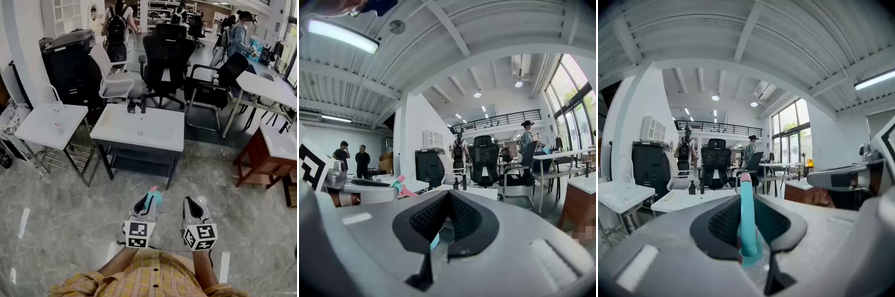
Input: Compare the point at (701, 103) with the point at (688, 199): which one is closer to the camera?
Output: the point at (688, 199)
Input: Compare the point at (718, 170) with the point at (694, 109): which one is closer to the camera?
Output: the point at (718, 170)
Input: Compare the point at (719, 77) with the point at (712, 113): which one is closer to the camera?
Output: the point at (719, 77)
Input: Can you measure the point at (712, 113) to the point at (688, 199), in feet?
Output: around 22 feet
Input: Does the point at (706, 104) sit beyond the 8 feet mark from the camera?
Output: yes
Input: Estimate how far the point at (719, 77) lies from the point at (694, 109) in the physical scene. (Unit: feet)
Output: around 9 feet
Input: dist the point at (701, 103) to the point at (706, 104), in feet?
Output: around 1 foot
